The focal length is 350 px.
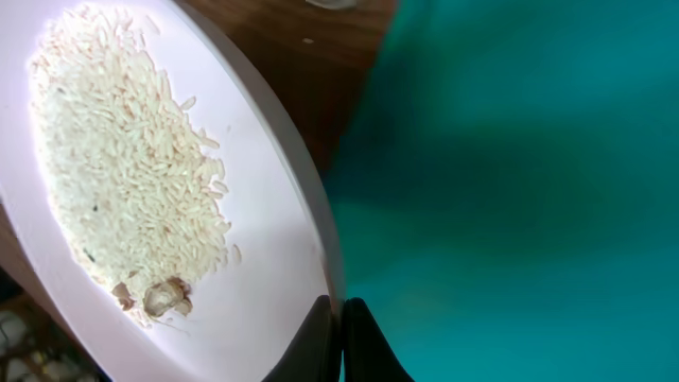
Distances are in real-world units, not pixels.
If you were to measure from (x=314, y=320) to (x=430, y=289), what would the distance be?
16.4 centimetres

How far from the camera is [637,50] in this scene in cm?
15.5

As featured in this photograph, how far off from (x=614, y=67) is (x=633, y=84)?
0.038ft

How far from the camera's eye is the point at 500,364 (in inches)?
8.51

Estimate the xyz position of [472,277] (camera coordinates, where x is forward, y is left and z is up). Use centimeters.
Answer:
(21.1, -8.1, -5.2)

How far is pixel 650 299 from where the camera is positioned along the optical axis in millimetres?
175

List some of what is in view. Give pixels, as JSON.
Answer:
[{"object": "pale pink plate", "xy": [243, 244]}]

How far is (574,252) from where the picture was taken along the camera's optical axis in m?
0.18

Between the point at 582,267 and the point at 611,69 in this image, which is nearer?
the point at 611,69

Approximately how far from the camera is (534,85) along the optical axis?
6.87 inches

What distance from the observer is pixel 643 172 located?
0.539 ft

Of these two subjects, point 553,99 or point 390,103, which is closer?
point 553,99

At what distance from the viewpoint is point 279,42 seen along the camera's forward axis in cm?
22.9

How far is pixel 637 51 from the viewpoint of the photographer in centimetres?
15.5

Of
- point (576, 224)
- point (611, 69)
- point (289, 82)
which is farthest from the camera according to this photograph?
point (289, 82)

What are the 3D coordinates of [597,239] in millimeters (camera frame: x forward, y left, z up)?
(178, -135, -25)

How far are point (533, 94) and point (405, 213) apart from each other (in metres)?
0.10

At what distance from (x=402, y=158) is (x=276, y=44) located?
11.5 centimetres
